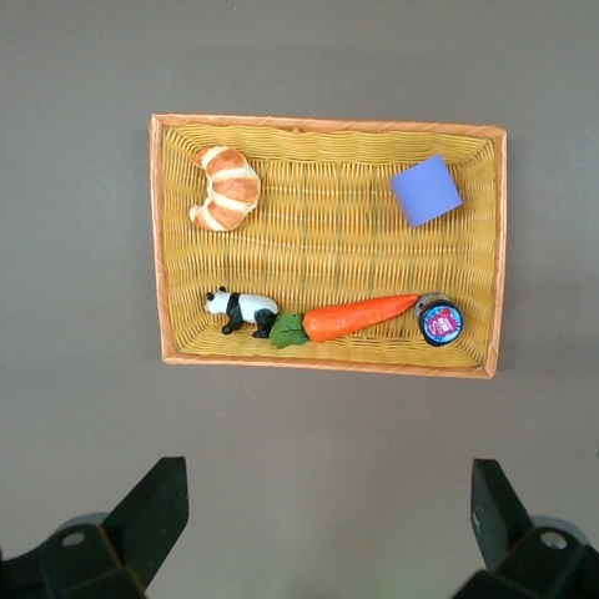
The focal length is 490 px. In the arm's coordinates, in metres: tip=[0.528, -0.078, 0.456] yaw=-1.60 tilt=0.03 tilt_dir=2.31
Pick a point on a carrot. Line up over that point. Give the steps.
Carrot: at (326, 323)
Going straight down, the gripper lands at: (360, 317)
Gap right in the picture ≈ -0.041 m
Gap up in the picture ≈ -0.007 m
Picture right, in the arm's axes = (cos(yaw), sin(yaw)) = (cos(-1.60), sin(-1.60)) = (-0.029, -1.000)
Picture up, in the arm's axes = (-sin(yaw), cos(yaw)) = (1.000, -0.029)
Move = gap right × picture right + gap up × picture up = -0.041 × (-0.029, -1.000) + (-0.007) × (1.000, -0.029) = (-0.006, 0.041) m
New position = tip + move = (0.528, -0.078) + (-0.006, 0.041) = (0.522, -0.037) m
Distance to move = √((-0.006)² + 0.041²) = 0.041 m
Lined up before moving (within 0.02 m)? 0.041 ≥ 0.02, so no
